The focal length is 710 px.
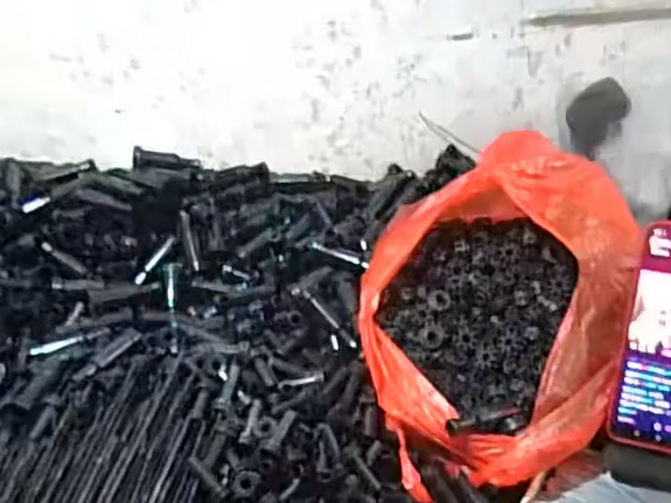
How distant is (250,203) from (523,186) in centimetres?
34.8

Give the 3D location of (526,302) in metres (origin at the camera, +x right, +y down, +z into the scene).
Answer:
(0.161, 0.044, 0.576)

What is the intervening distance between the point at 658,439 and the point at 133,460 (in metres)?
0.387

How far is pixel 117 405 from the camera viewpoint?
1.972ft

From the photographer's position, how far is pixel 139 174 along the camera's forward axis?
82.1 centimetres

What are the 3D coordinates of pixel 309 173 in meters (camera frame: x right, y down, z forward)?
(-0.023, -0.085, 0.841)

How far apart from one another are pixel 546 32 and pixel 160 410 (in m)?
0.533

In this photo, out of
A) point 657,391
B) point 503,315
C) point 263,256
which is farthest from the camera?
point 263,256

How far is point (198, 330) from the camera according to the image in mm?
670

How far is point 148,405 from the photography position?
1.930ft

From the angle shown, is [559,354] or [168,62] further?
[168,62]

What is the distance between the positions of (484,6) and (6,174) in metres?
0.518

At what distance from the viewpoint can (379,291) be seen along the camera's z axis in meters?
0.576

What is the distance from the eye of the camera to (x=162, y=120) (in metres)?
0.819

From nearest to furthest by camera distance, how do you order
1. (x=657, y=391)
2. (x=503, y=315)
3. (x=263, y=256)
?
1. (x=657, y=391)
2. (x=503, y=315)
3. (x=263, y=256)

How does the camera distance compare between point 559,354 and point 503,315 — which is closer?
point 559,354

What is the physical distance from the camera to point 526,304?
0.575 metres

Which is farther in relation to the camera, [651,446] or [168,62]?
[168,62]

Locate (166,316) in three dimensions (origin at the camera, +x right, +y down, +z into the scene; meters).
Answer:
(-0.158, 0.067, 0.726)

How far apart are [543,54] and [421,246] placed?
292mm

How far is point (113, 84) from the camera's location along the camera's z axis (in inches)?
31.43

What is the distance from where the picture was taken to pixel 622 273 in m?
0.523

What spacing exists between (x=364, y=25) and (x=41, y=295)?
0.413m
